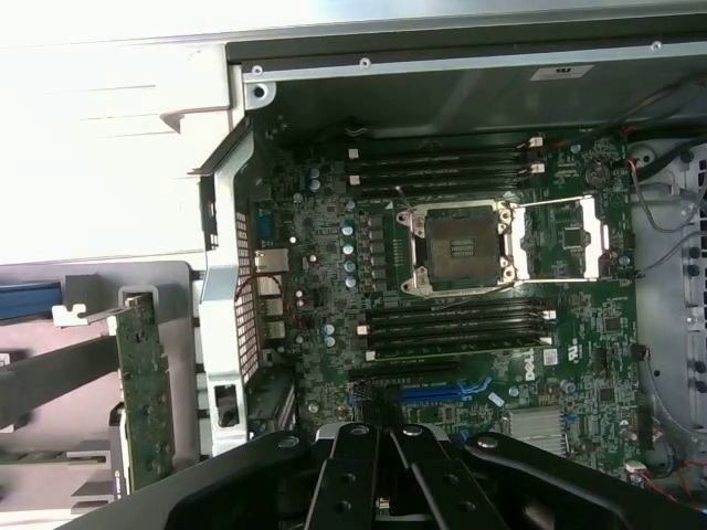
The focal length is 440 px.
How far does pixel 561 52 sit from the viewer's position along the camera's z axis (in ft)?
0.704

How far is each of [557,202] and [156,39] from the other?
35.7 centimetres

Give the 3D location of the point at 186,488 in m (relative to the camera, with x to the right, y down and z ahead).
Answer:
(-0.033, 0.043, 0.085)

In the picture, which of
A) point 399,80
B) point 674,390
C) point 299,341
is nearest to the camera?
point 399,80

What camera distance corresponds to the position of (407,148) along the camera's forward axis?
34.6 centimetres

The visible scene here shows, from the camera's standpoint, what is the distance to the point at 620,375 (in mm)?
356

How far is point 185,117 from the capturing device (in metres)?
0.202

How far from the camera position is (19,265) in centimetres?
36.3

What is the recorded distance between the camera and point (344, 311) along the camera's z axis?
35.0cm

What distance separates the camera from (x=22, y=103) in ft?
1.186

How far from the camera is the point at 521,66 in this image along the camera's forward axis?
219 millimetres

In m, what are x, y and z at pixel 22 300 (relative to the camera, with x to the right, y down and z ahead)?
(-0.220, 0.020, 0.287)

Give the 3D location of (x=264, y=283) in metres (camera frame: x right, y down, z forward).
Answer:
(-0.065, 0.009, 0.321)

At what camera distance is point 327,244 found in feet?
1.141

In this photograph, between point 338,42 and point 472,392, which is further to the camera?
point 472,392

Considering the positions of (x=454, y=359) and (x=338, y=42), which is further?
(x=454, y=359)

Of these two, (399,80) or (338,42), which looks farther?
(399,80)

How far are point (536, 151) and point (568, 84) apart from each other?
7.7cm

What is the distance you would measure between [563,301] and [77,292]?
387 millimetres

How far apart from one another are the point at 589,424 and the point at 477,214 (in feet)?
0.648

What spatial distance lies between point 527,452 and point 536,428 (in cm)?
28.9

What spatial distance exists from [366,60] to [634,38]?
134 millimetres

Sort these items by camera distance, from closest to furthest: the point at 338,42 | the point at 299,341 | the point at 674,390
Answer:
1. the point at 338,42
2. the point at 299,341
3. the point at 674,390
